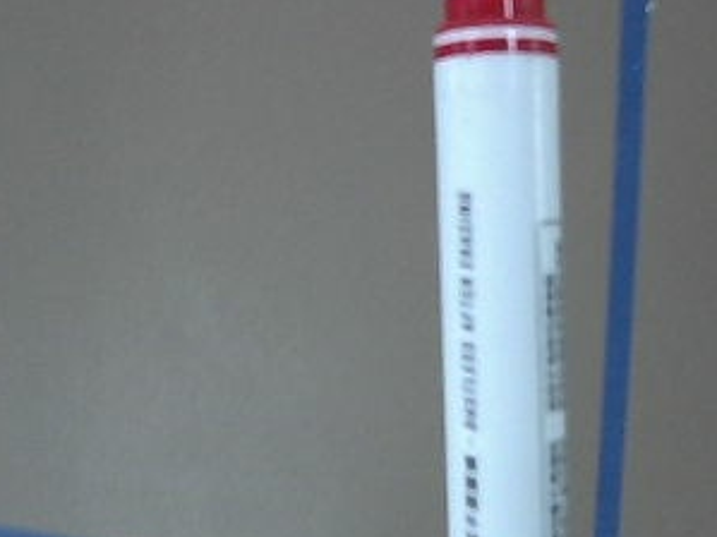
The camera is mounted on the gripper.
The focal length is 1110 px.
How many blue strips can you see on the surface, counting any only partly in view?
You can see two blue strips.
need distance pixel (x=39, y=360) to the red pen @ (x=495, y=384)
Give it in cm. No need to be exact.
My estimate is 44 cm.
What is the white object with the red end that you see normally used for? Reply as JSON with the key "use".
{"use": "writing or drawing on a whiteboard"}
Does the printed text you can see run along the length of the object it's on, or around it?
Along its length
